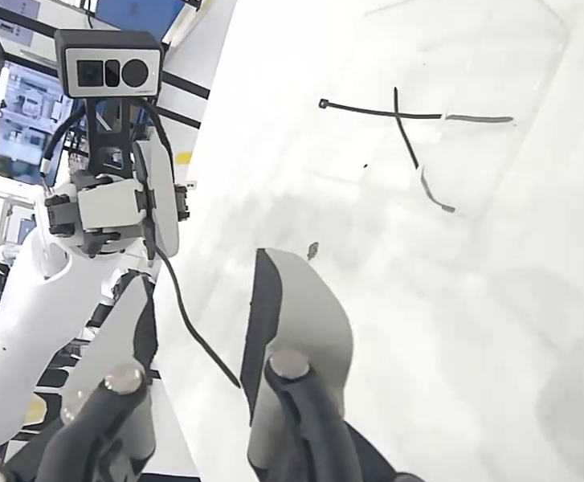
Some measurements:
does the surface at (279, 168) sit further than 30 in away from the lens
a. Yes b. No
b
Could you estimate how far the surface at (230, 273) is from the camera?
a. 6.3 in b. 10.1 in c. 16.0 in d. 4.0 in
c
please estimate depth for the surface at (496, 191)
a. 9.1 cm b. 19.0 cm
b
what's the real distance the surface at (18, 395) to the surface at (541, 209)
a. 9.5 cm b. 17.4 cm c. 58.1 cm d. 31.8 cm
c
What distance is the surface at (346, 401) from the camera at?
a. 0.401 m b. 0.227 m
b
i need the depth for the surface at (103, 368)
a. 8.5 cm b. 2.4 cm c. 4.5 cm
a
